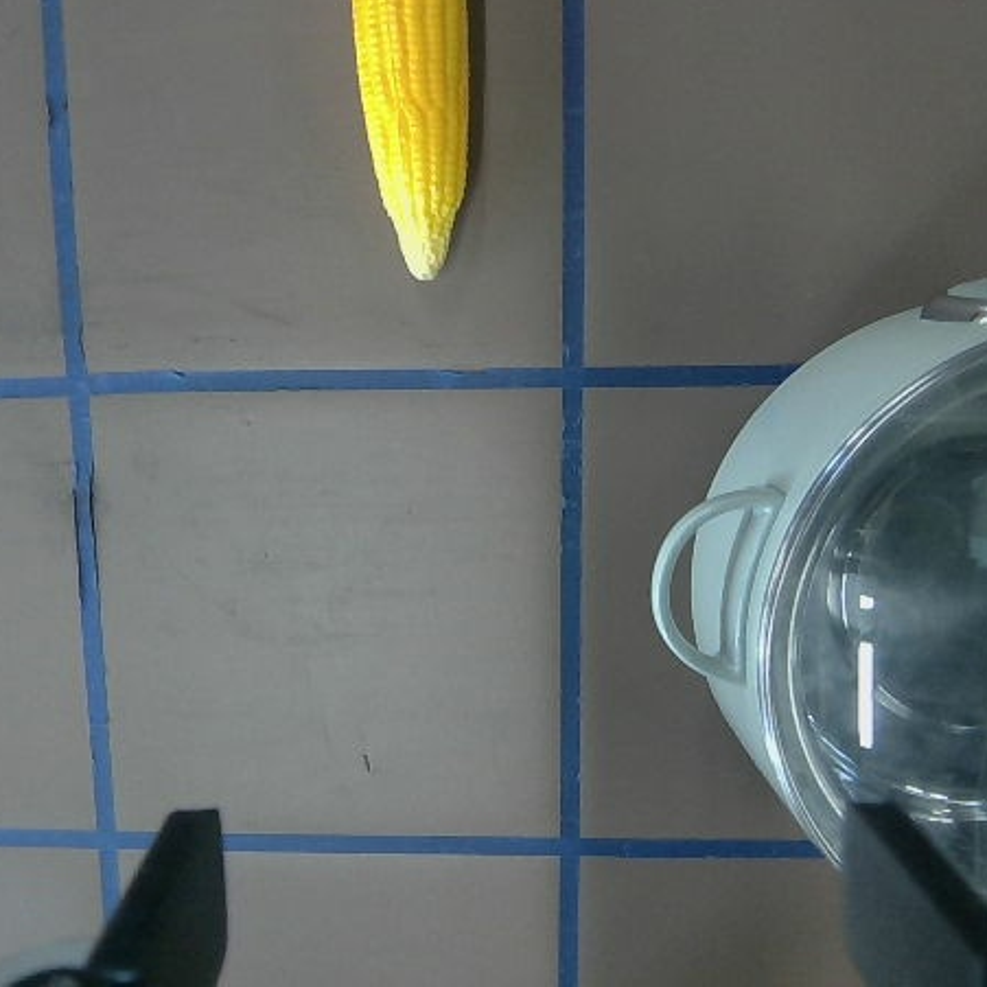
What lateral offset do the fingertips have to make up to be aligned with the corn? Give it in millimetres. No need to be exact. Count right as positive.

-27

